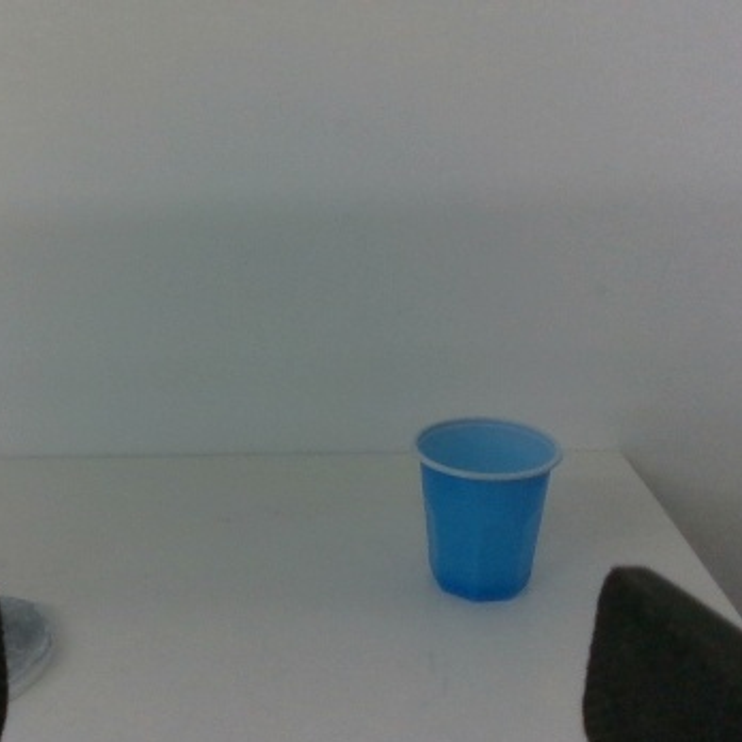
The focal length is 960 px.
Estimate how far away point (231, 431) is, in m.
0.658
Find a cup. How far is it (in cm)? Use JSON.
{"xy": [491, 457], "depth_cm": 49.8}
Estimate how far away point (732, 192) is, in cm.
58.7
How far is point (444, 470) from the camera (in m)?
0.457
